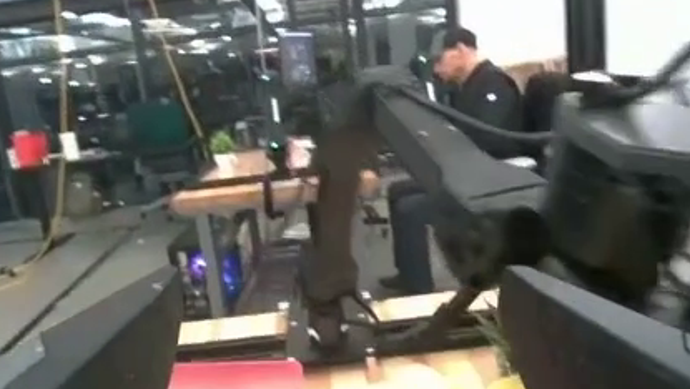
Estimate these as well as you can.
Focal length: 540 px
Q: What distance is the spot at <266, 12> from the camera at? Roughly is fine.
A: Relative to the camera, the spot at <266, 12> sits at a depth of 14 ft.
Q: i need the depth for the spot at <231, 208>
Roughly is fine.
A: The camera is separated from the spot at <231, 208> by 6 ft.
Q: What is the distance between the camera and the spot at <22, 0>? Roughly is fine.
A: The range from the camera to the spot at <22, 0> is 14 ft.
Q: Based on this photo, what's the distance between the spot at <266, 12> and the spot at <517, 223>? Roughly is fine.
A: A straight line from the spot at <266, 12> to the spot at <517, 223> would be 14 ft long.
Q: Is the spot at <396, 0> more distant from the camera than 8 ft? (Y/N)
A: Y
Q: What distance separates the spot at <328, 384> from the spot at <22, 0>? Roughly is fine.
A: Measured in 3D, the distance from the spot at <328, 384> to the spot at <22, 0> is 15 ft.
